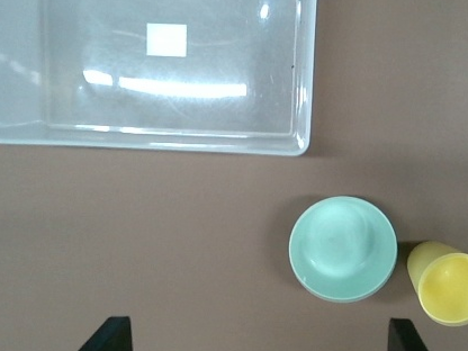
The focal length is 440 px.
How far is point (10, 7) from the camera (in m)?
0.447
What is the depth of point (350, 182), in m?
0.523
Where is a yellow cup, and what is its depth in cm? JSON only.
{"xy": [452, 281], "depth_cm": 48.5}
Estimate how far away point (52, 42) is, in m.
0.501
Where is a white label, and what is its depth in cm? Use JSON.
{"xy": [164, 38], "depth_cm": 50.1}
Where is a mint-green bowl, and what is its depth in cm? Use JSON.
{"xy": [342, 244], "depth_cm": 52.8}
